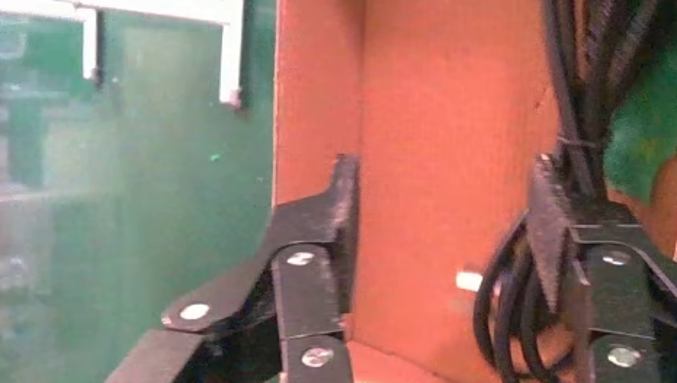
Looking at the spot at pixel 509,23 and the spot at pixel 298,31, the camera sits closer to the spot at pixel 509,23.
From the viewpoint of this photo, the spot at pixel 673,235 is 0.221 meters away.
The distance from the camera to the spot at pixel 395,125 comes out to 0.316 meters.
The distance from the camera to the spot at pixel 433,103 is 0.297 meters.
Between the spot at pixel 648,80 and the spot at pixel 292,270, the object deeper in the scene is the spot at pixel 648,80.
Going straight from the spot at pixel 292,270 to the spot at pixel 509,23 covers 0.192 meters.
